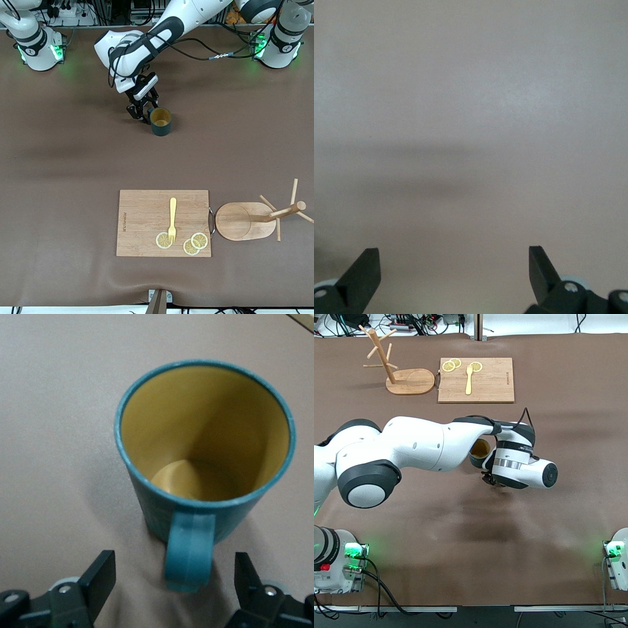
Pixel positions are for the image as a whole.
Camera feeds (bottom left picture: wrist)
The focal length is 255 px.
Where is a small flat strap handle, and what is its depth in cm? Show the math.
Location: (189, 550)
Opposite edges: (166, 550), (212, 554)
Size in the image = sqrt((212 - 166)^2 + (554 - 550)^2) = 46 px
Real size: about 1.8 cm
Distance from the camera = focal length * real size / size in the image = 255 * 1.8 / 46 = 10.0 cm
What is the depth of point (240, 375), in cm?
13.2
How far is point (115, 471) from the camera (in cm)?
20.7
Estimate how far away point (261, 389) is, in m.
0.13
